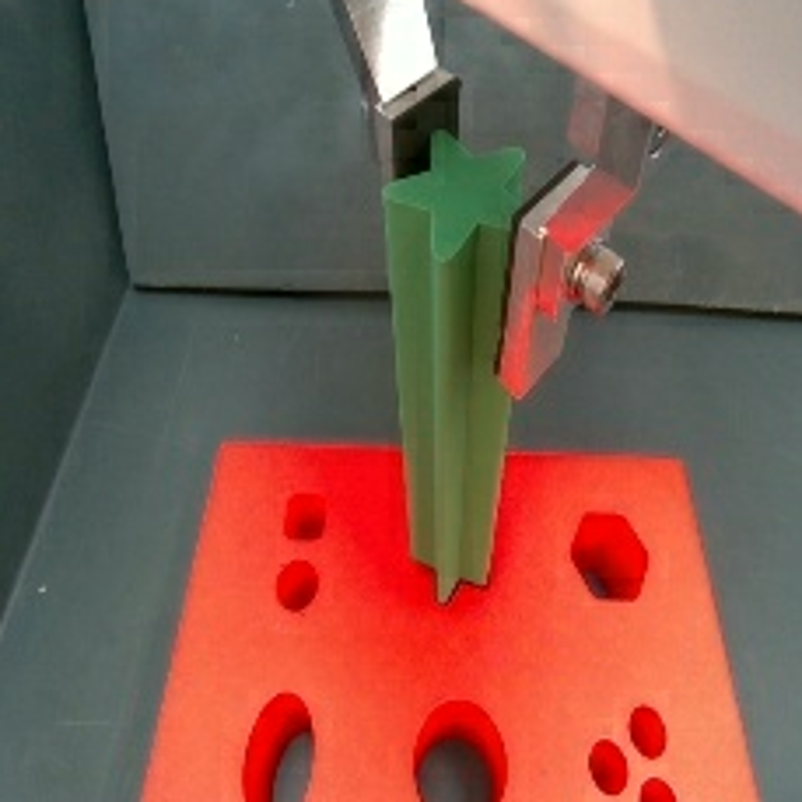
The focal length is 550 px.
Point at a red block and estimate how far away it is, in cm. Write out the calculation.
Position in the image: (558, 681)
Edge pixels: (176, 649), (723, 649)
Size in pixels = 723 - 176 = 547 px
Physical size ≈ 23.0 cm
Distance from the camera = focal length * physical size / size in pixels = 550 * 23.0 / 547 = 23.1 cm
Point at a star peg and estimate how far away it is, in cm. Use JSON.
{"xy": [446, 386], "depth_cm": 14.1}
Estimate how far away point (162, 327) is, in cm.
37.3
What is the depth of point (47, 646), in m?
0.275
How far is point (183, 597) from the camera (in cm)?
28.8
